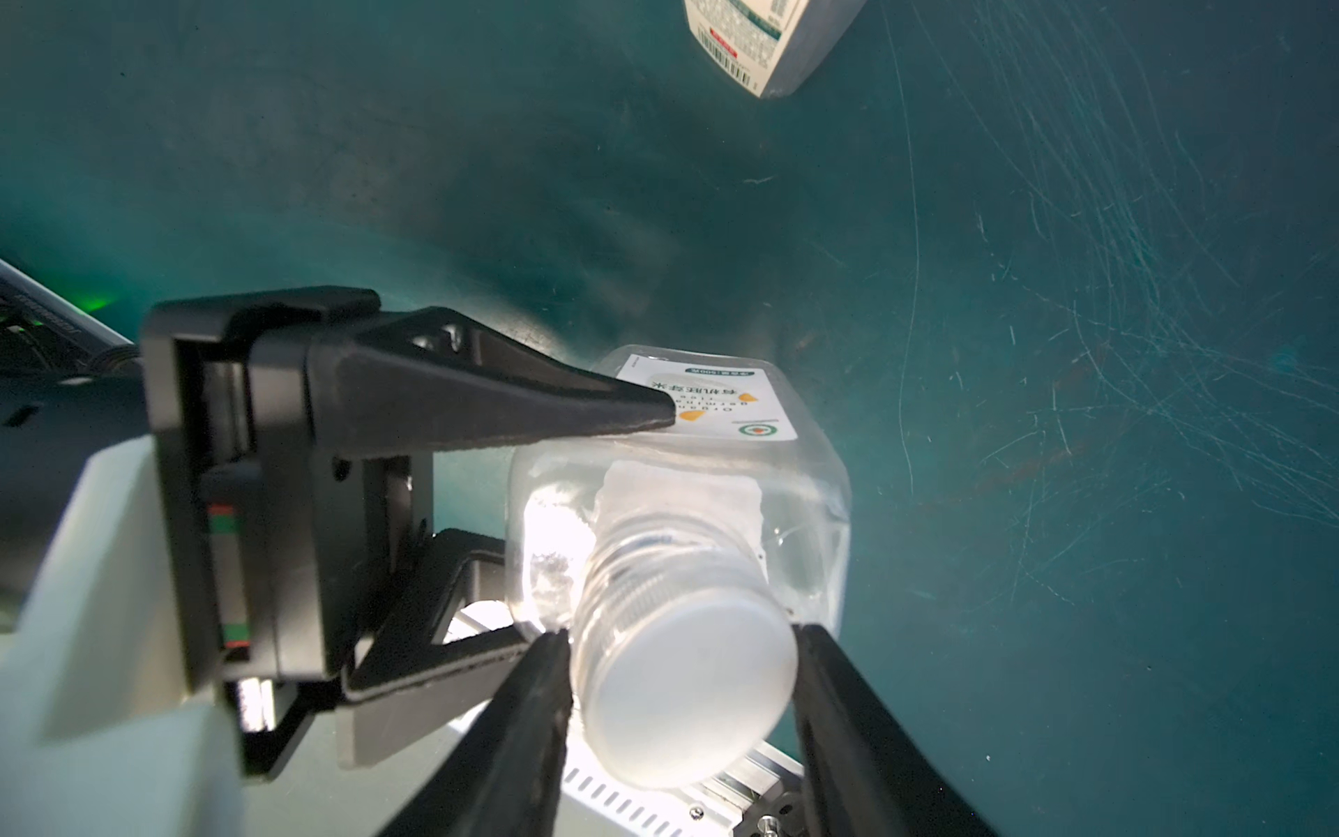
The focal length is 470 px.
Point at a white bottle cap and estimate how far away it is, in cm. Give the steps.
Pixel: (681, 640)
Opposite edges: (580, 709), (791, 629)
Size in the image = sqrt((791 - 580)**2 + (709 - 629)**2) = 226 px
True size ~ 3.8 cm
Distance from the camera = focal length * true size / size in the image = 470 * 3.8 / 226 = 7.9 cm
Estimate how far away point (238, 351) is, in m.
0.09
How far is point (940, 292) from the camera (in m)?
0.22
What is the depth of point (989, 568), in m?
0.26
